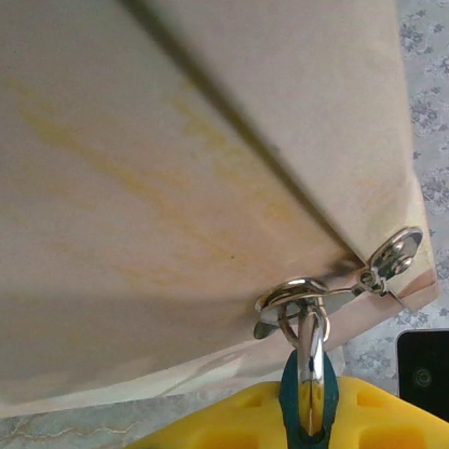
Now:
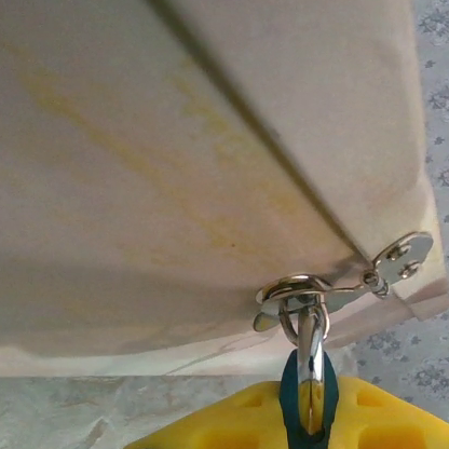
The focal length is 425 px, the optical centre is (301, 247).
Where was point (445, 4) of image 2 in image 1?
[411, 19]
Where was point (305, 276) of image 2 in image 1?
moved
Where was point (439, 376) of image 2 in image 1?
hidden
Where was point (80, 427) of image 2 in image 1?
out of view
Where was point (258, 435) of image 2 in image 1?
on the gripper
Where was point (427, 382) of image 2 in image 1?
hidden
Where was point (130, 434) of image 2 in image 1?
out of view
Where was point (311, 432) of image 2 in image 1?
on the gripper
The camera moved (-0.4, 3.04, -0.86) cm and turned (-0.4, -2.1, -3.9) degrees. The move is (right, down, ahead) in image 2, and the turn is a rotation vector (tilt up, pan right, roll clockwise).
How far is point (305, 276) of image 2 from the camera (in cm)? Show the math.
In image 1: it moved, so can't triangulate
Depth by eye: about 8.4 cm
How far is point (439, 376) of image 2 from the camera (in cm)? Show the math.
In image 1: hidden, so can't triangulate
Depth by eye: about 62.0 cm
